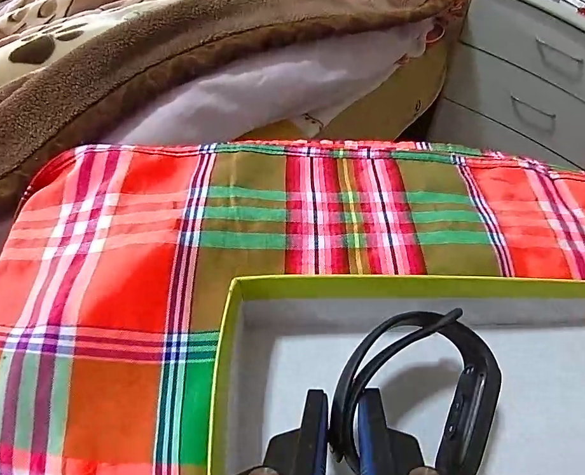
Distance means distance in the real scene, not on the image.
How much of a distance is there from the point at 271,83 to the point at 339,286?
0.309 m

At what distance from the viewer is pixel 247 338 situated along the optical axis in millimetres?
150

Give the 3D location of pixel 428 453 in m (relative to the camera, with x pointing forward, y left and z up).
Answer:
(0.125, -0.050, -0.081)

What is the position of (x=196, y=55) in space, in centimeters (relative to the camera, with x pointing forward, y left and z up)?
(34.9, 9.7, 18.1)

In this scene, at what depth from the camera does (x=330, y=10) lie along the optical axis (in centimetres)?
43.8

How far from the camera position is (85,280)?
0.547 ft

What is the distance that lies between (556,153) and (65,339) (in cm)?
87.9

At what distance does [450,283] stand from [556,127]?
0.742 meters

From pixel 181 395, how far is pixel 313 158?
0.505 feet

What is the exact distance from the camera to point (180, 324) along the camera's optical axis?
0.159 metres

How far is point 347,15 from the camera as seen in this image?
0.431 metres

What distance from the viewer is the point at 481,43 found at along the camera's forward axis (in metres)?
0.650

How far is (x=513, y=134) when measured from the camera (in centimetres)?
72.4

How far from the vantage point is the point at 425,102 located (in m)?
0.753

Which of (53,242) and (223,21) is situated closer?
(53,242)

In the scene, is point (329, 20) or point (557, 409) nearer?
point (557, 409)

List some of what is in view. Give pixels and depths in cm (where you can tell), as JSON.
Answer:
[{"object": "plaid cloth", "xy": [283, 207], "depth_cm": 20.2}, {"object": "grey nightstand", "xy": [538, 73], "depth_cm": 61.6}, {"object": "black smart band", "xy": [468, 404]}, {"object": "brown blanket", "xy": [93, 54], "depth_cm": 30.7}]
